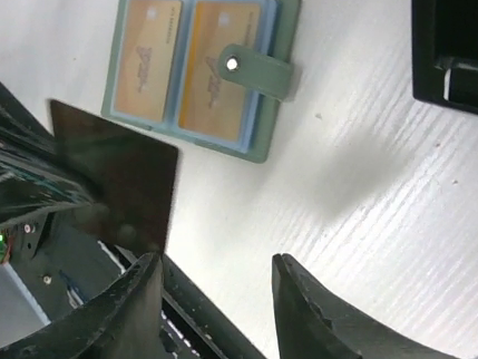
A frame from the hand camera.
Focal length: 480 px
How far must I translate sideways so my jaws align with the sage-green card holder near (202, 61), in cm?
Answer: 1.1cm left
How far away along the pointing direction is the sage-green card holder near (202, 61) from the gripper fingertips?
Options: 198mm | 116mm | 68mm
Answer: 198mm
